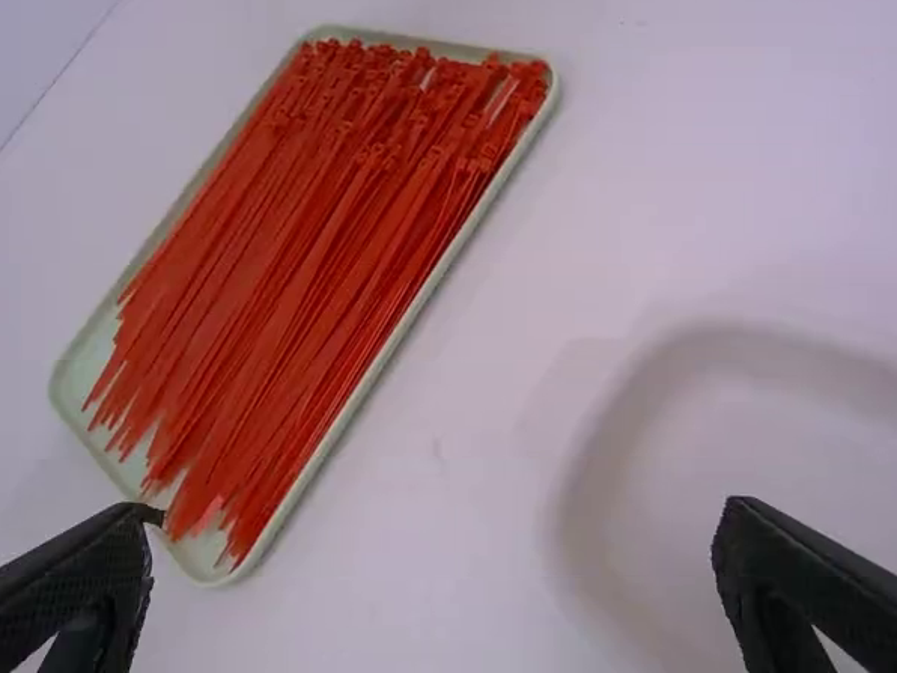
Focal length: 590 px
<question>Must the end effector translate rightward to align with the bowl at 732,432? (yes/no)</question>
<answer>yes</answer>
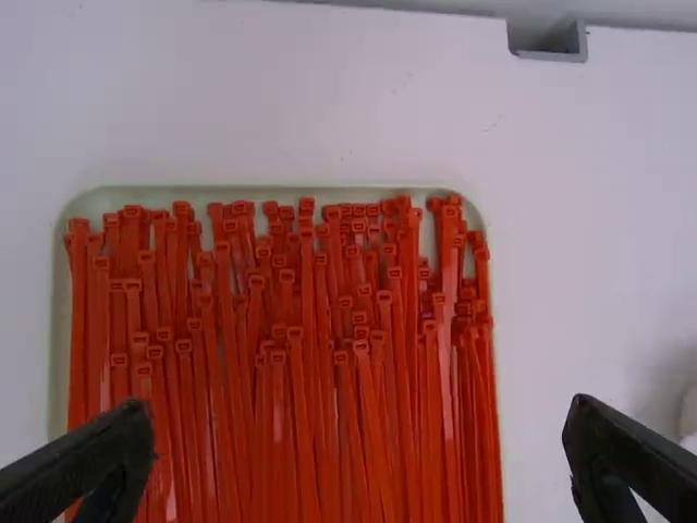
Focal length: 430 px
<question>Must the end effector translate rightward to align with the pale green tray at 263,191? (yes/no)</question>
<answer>no</answer>
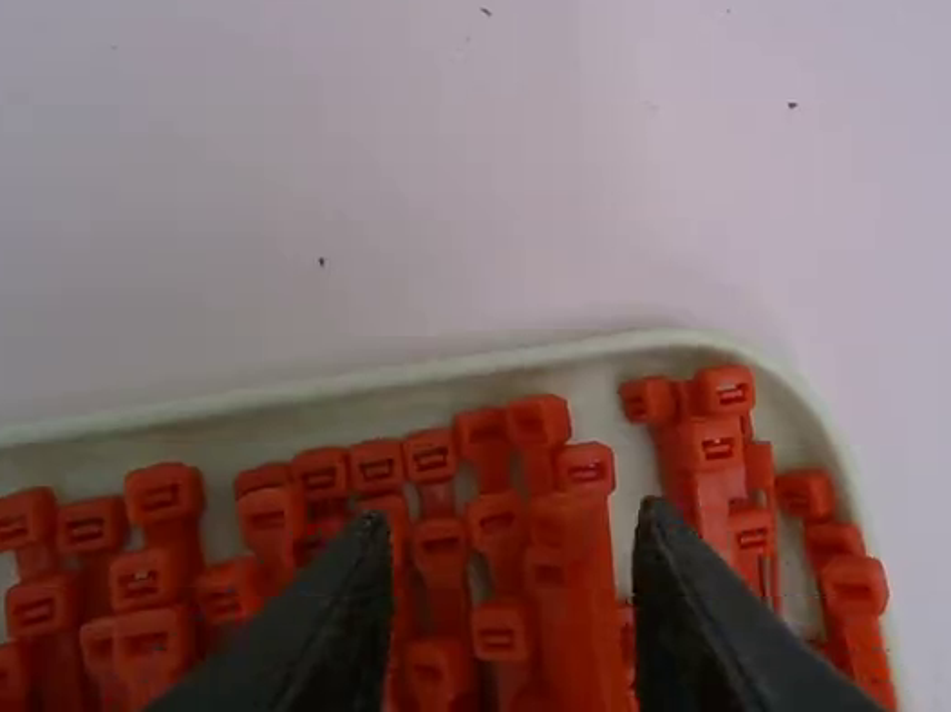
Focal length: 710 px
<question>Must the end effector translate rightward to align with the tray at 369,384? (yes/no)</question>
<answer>no</answer>
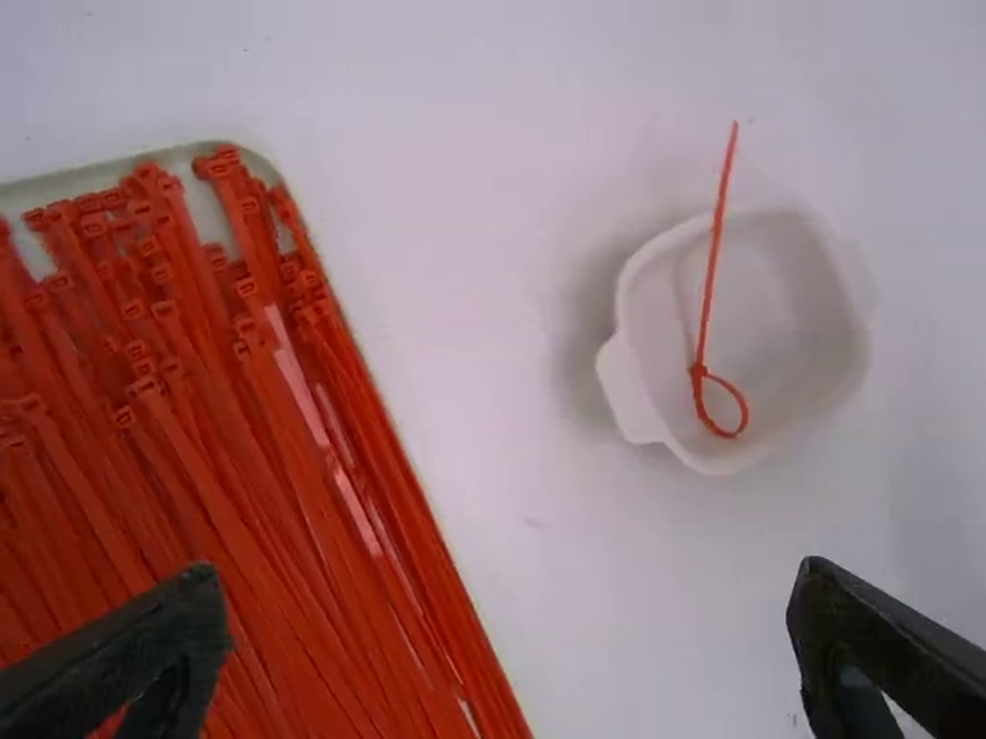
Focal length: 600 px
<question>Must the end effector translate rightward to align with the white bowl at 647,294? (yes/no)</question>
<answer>yes</answer>
